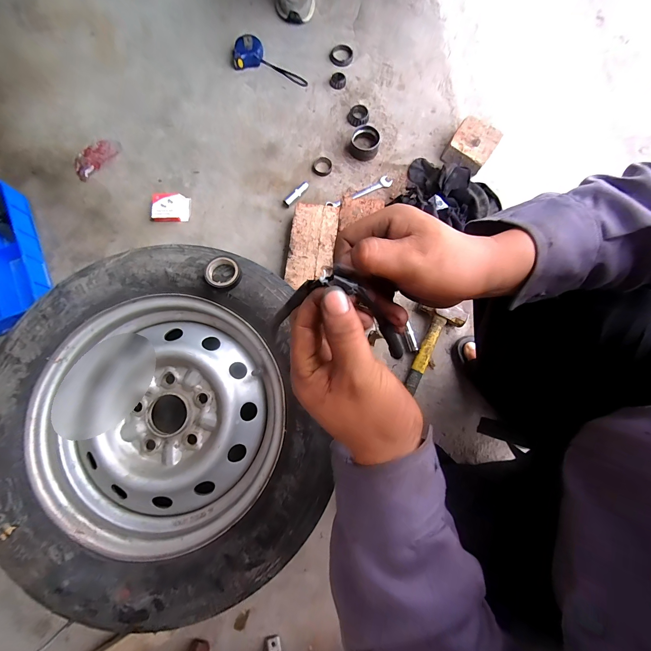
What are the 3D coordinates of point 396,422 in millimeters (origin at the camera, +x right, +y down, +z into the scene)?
(45, 61, 178)

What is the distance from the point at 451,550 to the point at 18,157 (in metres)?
1.206

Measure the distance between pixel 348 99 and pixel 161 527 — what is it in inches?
42.72

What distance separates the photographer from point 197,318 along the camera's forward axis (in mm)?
529

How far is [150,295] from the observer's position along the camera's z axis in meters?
0.495

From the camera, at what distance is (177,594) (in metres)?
0.400

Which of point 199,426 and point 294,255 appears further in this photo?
point 294,255

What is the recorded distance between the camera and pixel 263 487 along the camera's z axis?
1.441 feet

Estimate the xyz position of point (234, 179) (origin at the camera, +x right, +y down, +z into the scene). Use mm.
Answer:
(-242, -390, 752)

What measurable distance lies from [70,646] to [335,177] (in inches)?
45.58

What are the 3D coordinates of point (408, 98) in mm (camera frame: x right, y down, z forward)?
(231, -632, 784)

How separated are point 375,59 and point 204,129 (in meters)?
0.562

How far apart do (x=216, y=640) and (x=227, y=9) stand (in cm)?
159.0

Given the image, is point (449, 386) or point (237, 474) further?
point (449, 386)

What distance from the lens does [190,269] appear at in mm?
489

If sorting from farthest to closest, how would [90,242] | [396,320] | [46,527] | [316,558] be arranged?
[90,242]
[316,558]
[46,527]
[396,320]

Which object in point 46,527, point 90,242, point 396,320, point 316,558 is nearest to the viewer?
point 396,320

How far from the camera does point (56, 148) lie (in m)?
0.748

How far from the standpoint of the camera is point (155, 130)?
760 mm

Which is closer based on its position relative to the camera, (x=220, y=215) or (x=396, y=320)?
(x=396, y=320)

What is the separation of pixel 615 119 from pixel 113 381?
2.001 metres

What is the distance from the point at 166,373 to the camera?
506 millimetres

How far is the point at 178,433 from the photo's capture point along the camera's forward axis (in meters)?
0.485
